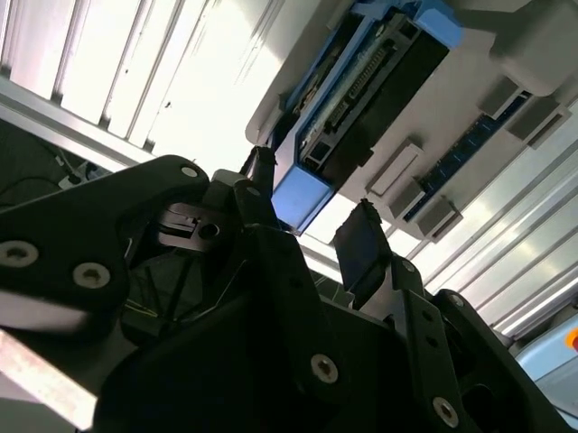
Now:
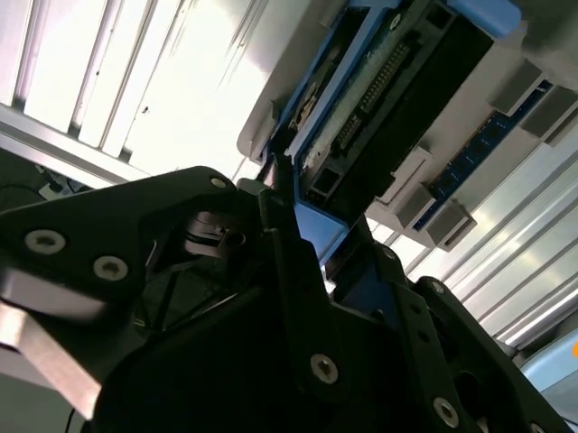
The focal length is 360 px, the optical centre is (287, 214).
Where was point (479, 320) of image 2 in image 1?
[476, 310]
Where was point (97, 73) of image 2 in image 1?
[126, 71]
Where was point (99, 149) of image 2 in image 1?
[126, 139]
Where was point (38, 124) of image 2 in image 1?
[73, 116]
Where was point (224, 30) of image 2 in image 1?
[242, 31]
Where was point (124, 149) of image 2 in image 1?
[147, 140]
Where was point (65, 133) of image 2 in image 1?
[96, 124]
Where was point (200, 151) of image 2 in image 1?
[216, 142]
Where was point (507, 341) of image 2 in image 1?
[503, 331]
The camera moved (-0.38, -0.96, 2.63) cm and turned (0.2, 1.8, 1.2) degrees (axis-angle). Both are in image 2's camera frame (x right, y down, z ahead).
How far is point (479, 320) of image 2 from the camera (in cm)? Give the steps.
In image 1: (476, 310)
Lens distortion: small
Corrected for the turn = (476, 310) rotated by (-0.2, -1.8, -1.2) degrees = (464, 306)
Disparity in x = 464 - 479 = -15 px
Pixels from centre = 464 - 287 = 177 px
Depth = (focal length * move right - pixels from centre * move ahead) / disparity = (360 * (-0.38) - 177 * 2.63) / (-15) = (-136.8 - 465.51) / (-15) = -602.31 / (-15) = 40.2 cm
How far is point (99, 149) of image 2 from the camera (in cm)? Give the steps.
In image 1: (126, 139)
Lens distortion: small
Corrected for the turn = (126, 139) rotated by (-0.2, -1.8, -1.2) degrees = (111, 143)
Disparity in x = 111 - 99 = 12 px
Pixels from centre = 111 - 287 = -176 px
Depth = (focal length * move right - pixels from centre * move ahead) / disparity = (360 * (-0.38) - (-176) * 2.63) / 12 = (-136.8 - (-462.88)) / 12 = 326.08 / 12 = 27.2 cm
